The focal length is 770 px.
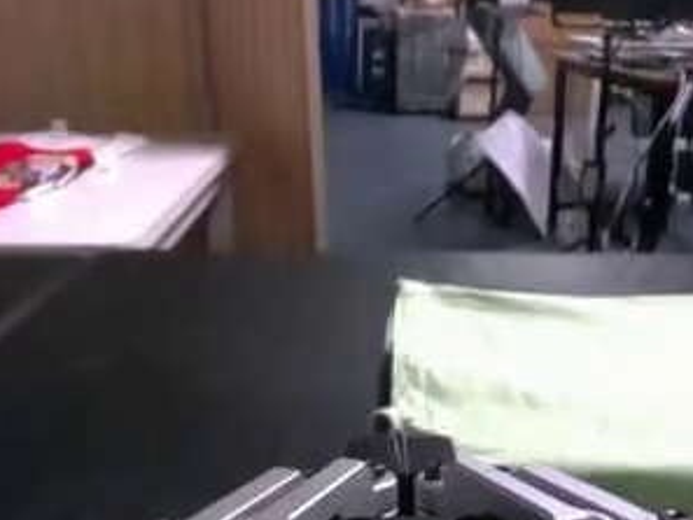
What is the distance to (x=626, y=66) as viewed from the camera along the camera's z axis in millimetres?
2363

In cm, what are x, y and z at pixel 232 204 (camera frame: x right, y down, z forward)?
(-17.3, -8.5, 117.3)

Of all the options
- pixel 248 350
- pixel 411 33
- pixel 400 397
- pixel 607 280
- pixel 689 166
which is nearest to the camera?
pixel 400 397

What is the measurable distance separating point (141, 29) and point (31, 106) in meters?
0.23

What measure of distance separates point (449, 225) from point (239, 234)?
89.18 inches

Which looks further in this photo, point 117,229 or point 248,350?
point 117,229

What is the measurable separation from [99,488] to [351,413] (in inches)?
4.77

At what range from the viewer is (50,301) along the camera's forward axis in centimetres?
52.2

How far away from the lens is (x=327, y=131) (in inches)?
221.46

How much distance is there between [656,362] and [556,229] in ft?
9.69

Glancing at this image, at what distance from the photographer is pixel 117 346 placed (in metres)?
0.46

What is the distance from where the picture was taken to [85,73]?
1.36m

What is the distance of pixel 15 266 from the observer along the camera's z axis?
23.22 inches

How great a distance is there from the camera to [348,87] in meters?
7.56

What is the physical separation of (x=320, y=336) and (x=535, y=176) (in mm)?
2982

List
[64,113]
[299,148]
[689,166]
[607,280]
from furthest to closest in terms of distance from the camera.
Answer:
[689,166]
[64,113]
[299,148]
[607,280]

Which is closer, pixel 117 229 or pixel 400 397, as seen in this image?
pixel 400 397

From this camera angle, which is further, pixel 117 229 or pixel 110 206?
pixel 110 206

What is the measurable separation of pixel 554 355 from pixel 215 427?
184 mm

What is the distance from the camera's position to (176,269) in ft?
1.90

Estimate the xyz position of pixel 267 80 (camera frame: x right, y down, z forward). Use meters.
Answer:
(-0.115, -0.262, 1.126)

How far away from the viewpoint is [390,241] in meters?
3.23

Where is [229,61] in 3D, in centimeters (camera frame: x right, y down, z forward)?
(-19.7, -33.6, 130.8)
